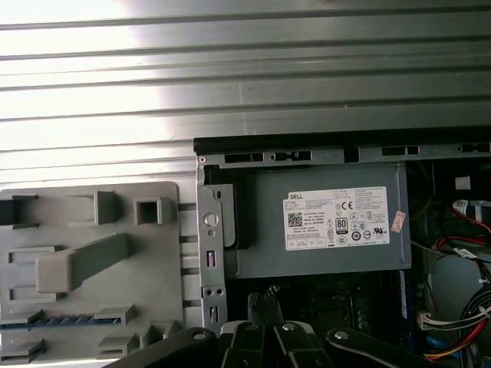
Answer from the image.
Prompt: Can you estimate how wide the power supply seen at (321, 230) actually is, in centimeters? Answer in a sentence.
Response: Width-wise, the power supply seen at (321, 230) comes in at 7.9cm.

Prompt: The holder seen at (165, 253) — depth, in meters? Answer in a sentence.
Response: The range from the camera to the holder seen at (165, 253) is 0.370m.

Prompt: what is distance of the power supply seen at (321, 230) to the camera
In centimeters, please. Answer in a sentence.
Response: From where the picture was taken, the power supply seen at (321, 230) is about 22.2cm away.

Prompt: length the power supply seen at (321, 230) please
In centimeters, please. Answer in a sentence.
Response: Taking its longest dimension, the power supply seen at (321, 230) measures about 12.7cm.

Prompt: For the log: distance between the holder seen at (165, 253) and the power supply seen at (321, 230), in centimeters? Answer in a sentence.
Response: From the holder seen at (165, 253) to the power supply seen at (321, 230) it is 21.8cm.

